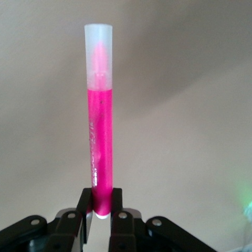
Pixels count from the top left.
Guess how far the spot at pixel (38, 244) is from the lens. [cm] 10.3 cm
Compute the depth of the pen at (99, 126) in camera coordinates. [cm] 12.4 cm
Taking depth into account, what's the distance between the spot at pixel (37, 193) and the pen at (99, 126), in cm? 28.9 cm
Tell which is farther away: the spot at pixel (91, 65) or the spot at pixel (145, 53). the spot at pixel (145, 53)
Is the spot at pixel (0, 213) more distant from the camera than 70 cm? no
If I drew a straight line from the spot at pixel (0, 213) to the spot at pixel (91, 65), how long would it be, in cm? 39.6 cm
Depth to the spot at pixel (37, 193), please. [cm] 34.8 cm
